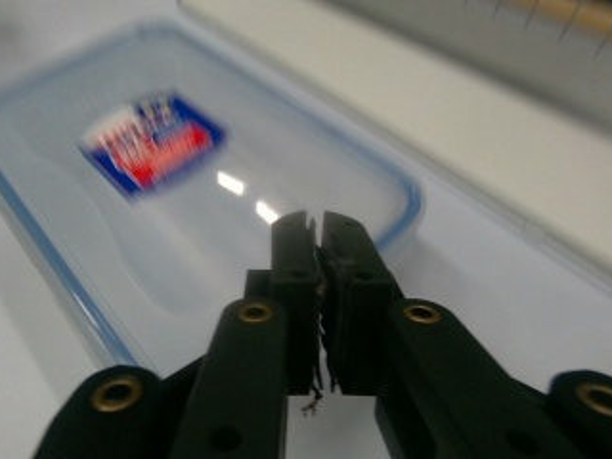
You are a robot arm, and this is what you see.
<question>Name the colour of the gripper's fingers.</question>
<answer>Black</answer>
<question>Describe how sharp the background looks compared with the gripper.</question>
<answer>The background is blurry, while the gripper looks sharper.</answer>
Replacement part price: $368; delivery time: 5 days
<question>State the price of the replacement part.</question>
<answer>The replacement part costs $368.</answer>
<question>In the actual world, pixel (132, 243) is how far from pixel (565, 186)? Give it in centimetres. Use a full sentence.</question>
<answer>Taking depth into account, pixel (132, 243) and pixel (565, 186) are 21.7 centimetres apart.</answer>
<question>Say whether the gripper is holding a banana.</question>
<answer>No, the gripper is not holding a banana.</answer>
